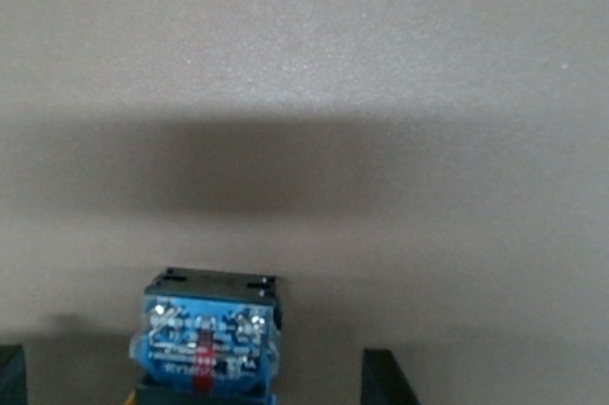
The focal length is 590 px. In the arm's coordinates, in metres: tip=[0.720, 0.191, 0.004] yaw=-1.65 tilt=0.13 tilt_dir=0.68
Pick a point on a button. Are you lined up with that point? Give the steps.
Button: at (203, 355)
Where the gripper would land: (199, 364)
Gap right in the image ≈ 0.003 m
Gap up in the image ≈ 0.010 m
Image right, in the arm's axes = (cos(yaw), sin(yaw)) = (cos(-1.65), sin(-1.65)) = (-0.079, -0.997)
Image up, in the arm's axes = (-sin(yaw), cos(yaw)) = (0.997, -0.079)
Move = gap right × image right + gap up × image up = 0.003 × (-0.079, -0.997) + 0.010 × (0.997, -0.079) = (0.010, -0.004) m
New position = tip + move = (0.720, 0.191) + (0.010, -0.004) = (0.730, 0.187) m
Distance to move = √(0.010² + (-0.004)²) = 0.011 m
Lined up (within 0.02 m)? 0.011 < 0.02, so yes
